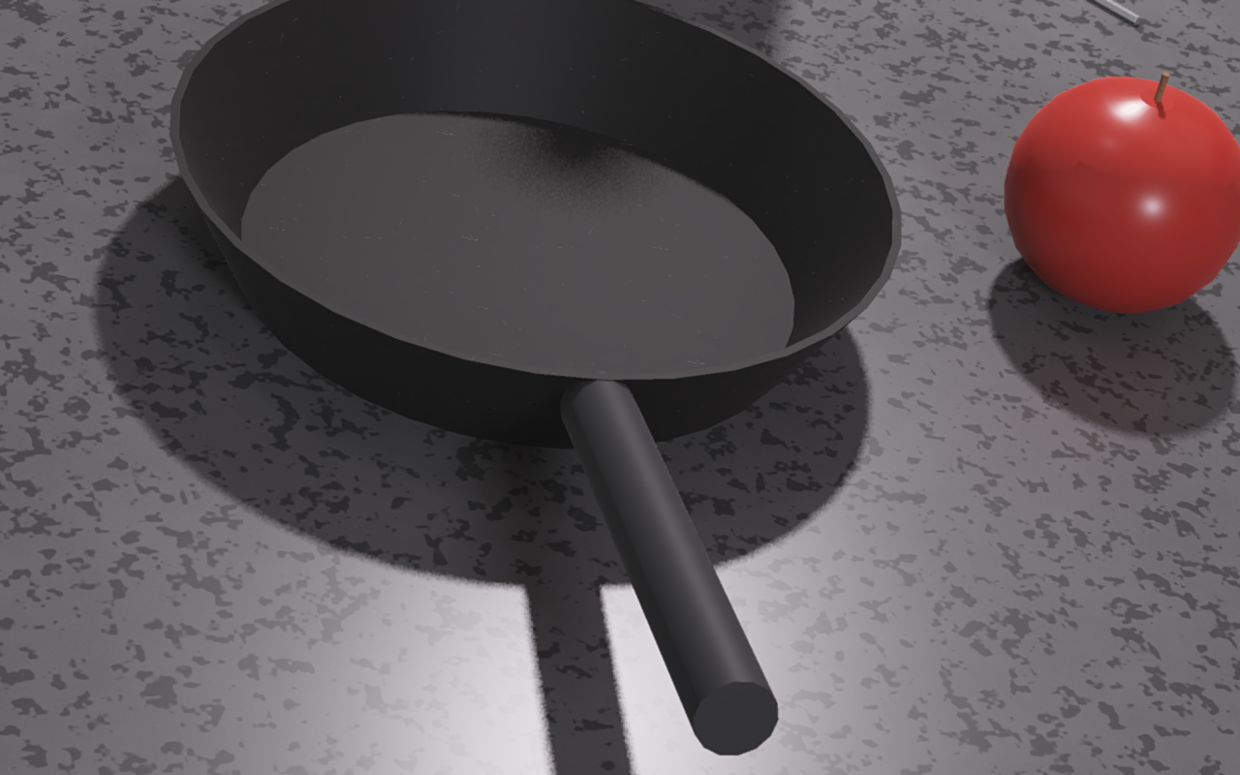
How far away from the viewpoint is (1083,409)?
3.235ft

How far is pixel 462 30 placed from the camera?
105.5 centimetres

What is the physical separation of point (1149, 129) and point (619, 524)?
0.929 feet

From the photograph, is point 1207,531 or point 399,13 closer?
point 1207,531

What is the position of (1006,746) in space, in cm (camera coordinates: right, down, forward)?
(10.9, 10.2, 84.2)

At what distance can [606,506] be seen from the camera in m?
0.821

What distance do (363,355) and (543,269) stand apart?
0.113m

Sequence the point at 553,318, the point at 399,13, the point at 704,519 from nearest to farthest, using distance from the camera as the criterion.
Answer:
1. the point at 704,519
2. the point at 553,318
3. the point at 399,13

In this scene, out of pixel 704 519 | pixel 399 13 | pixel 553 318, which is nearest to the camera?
pixel 704 519

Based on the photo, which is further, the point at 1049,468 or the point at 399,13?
the point at 399,13

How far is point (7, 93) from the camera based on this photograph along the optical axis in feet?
3.352

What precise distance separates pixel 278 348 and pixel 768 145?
204 mm

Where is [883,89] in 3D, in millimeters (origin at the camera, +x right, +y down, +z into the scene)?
(101, -114, 1136)

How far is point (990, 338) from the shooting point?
1010 mm

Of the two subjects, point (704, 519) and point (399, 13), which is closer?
point (704, 519)

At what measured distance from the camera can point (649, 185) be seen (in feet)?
3.417

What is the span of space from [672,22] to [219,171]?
0.183 metres

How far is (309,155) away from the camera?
1.017 m

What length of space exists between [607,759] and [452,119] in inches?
12.54

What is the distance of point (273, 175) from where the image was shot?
3.291 feet

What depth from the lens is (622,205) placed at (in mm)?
1028

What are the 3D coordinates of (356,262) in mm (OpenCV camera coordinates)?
(-86, -41, 971)
